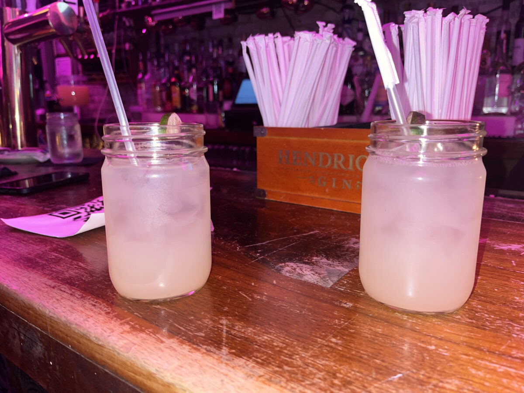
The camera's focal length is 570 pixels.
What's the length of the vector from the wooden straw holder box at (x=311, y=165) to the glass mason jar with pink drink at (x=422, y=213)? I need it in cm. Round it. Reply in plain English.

The actual distance between the wooden straw holder box at (x=311, y=165) and the glass mason jar with pink drink at (x=422, y=213) is close to 24 centimetres.

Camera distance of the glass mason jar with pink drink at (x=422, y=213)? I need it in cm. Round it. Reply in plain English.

The estimated depth of the glass mason jar with pink drink at (x=422, y=213) from the camera is 38 centimetres.

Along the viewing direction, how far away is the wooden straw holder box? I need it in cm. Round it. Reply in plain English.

The distance between the lens and the wooden straw holder box is 61 centimetres.

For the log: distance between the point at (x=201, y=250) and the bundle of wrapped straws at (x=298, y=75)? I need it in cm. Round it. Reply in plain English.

The distance of the point at (x=201, y=250) from the bundle of wrapped straws at (x=298, y=75) is about 27 centimetres.

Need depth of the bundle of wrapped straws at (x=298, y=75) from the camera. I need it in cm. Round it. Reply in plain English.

The picture puts the bundle of wrapped straws at (x=298, y=75) at a depth of 60 centimetres.

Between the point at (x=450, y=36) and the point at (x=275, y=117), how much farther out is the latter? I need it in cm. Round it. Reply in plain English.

The depth of the point at (x=275, y=117) exceeds that of the point at (x=450, y=36) by 11 centimetres.

